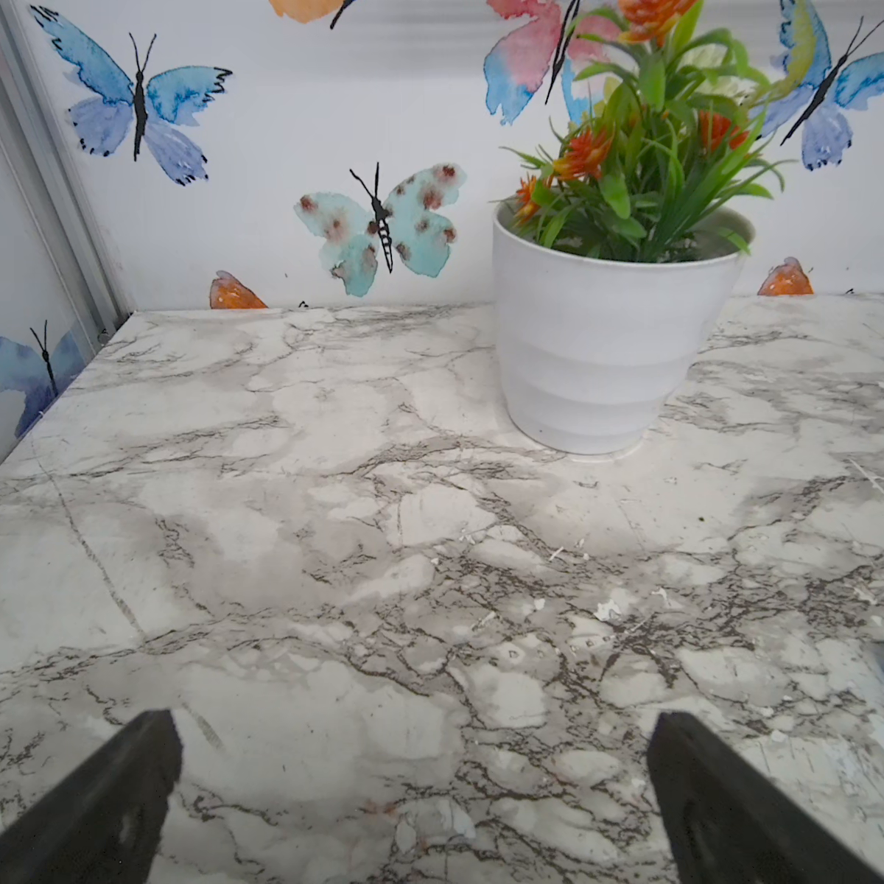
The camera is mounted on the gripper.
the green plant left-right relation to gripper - Right.
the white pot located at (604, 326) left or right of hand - Right.
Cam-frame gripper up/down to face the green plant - Up.
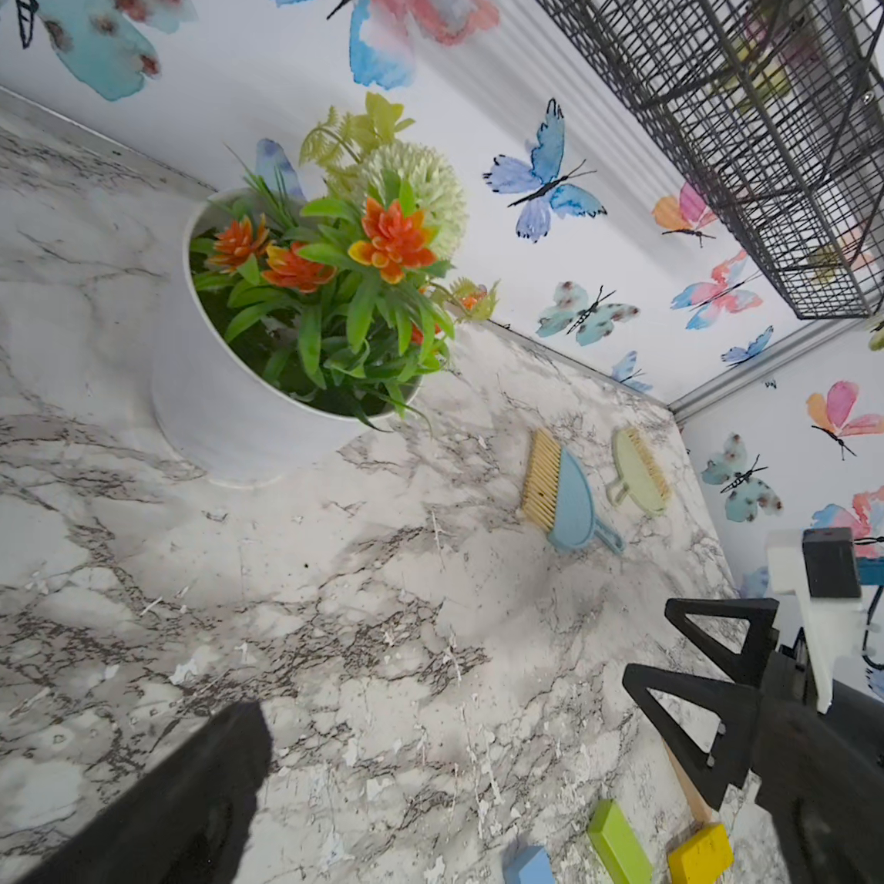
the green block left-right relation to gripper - Right.
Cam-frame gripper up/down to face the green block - Down.
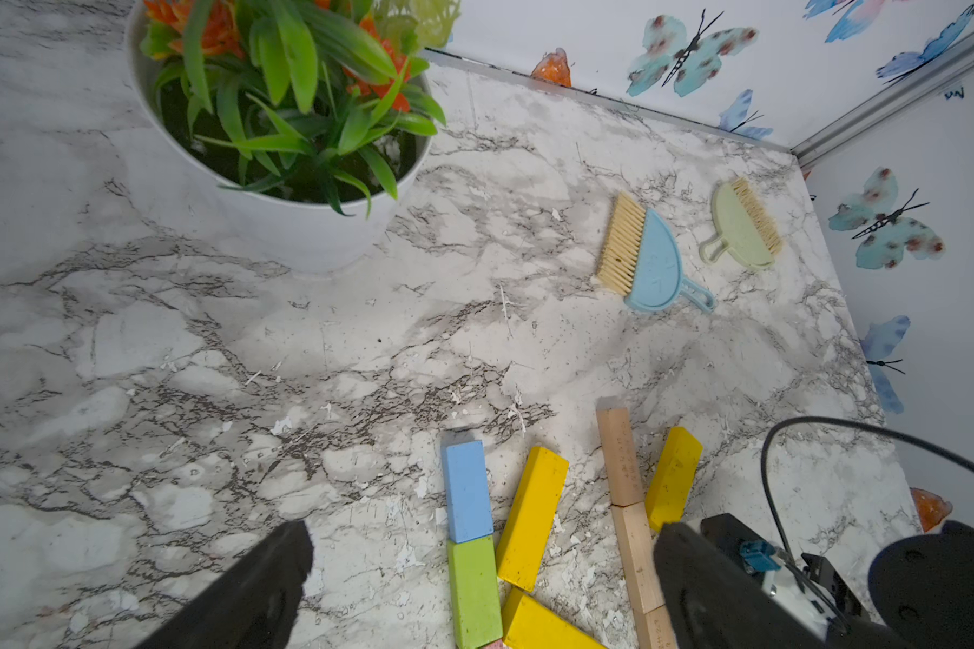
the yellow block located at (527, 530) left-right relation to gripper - Right.
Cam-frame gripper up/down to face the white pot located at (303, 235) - Up.
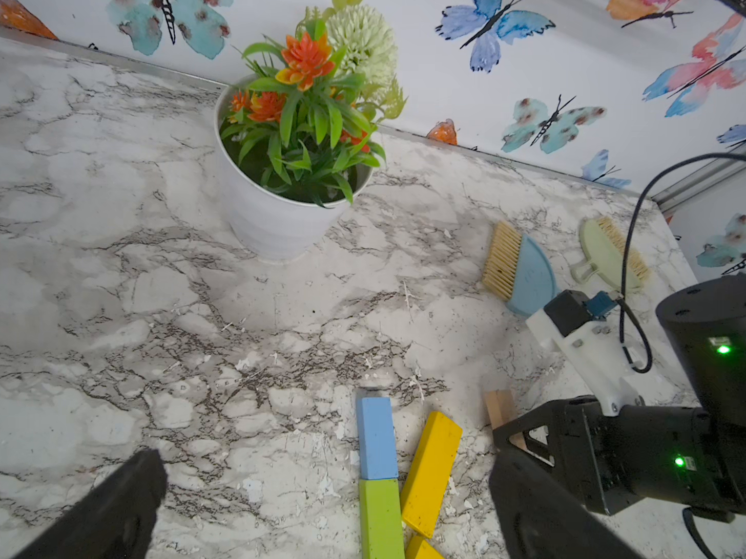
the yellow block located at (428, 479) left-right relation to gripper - Right.
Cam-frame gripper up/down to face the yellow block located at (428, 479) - Down.
